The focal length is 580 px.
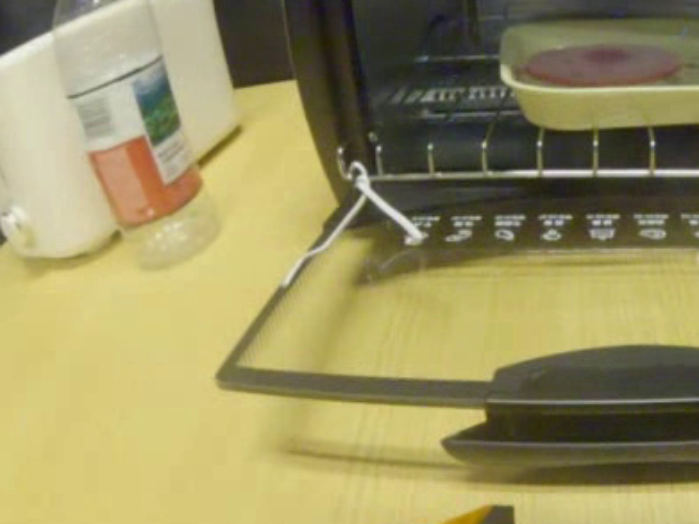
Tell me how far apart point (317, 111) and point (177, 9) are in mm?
247

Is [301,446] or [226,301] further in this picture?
[226,301]

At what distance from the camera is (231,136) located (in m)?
0.54

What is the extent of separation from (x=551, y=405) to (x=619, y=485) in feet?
0.15

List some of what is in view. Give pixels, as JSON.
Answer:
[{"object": "white appliance", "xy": [20, 142]}, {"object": "cream rectangular tray", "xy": [664, 74]}, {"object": "glass oven door", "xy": [628, 313]}, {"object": "pale wooden bench", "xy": [74, 464]}]

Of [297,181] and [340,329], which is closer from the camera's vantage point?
[340,329]

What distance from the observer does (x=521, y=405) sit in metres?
0.16

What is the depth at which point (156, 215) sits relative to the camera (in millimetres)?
354

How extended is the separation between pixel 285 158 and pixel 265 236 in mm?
124

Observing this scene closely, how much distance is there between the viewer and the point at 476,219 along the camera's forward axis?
277mm

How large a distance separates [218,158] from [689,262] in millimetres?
403

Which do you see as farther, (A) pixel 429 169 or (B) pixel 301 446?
(A) pixel 429 169

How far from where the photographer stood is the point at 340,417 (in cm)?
22.9

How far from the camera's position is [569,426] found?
15.4 cm

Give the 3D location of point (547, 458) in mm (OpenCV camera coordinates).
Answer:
(54, 66, 152)

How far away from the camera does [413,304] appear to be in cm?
27.2

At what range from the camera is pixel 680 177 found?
0.23 m

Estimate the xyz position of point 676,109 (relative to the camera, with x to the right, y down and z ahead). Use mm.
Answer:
(143, -81, 219)
